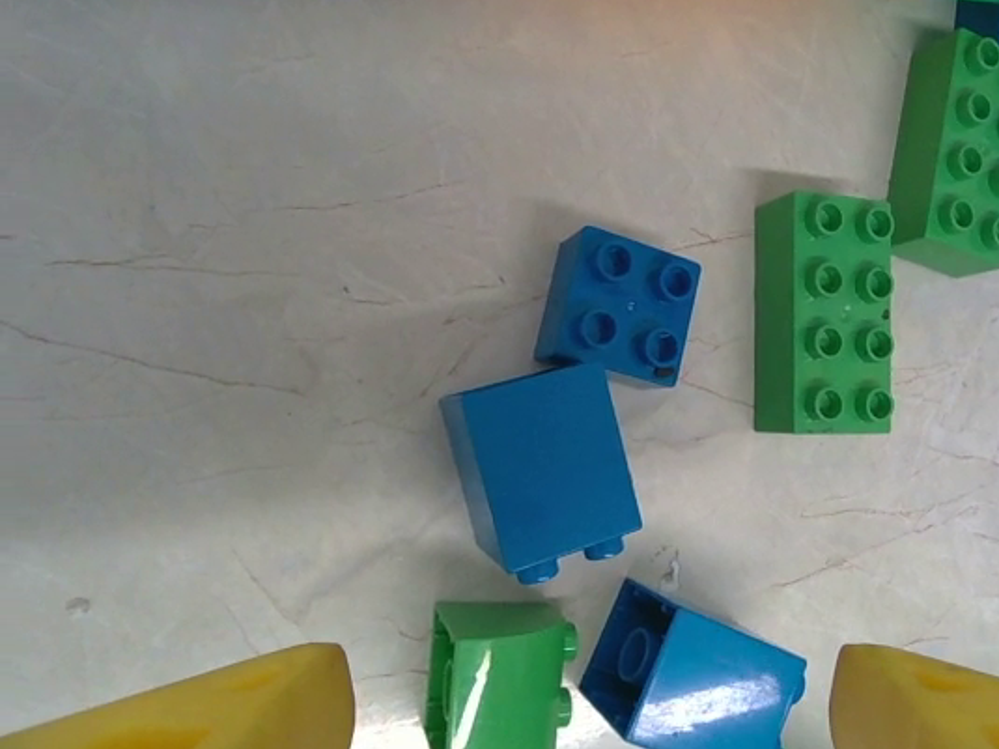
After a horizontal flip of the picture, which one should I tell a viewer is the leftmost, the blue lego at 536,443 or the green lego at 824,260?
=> The green lego.
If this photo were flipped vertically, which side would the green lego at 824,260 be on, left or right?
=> Right.
